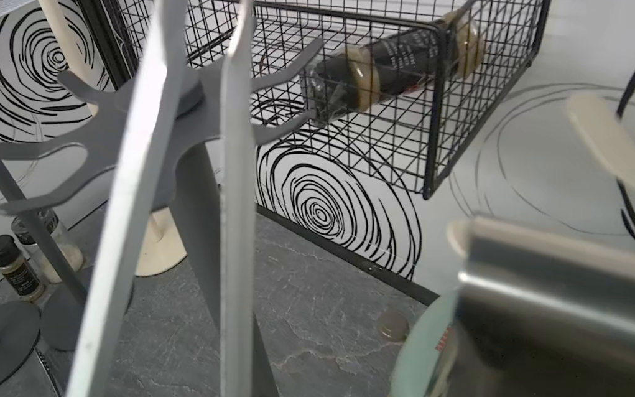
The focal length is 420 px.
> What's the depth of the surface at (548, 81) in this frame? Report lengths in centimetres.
36.0 cm
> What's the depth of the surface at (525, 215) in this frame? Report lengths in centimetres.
44.4 cm
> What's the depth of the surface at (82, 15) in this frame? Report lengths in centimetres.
66.8 cm
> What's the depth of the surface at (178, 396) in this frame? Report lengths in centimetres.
47.0 cm
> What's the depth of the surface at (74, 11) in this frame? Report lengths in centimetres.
65.4 cm
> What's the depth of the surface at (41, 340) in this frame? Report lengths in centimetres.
53.0 cm
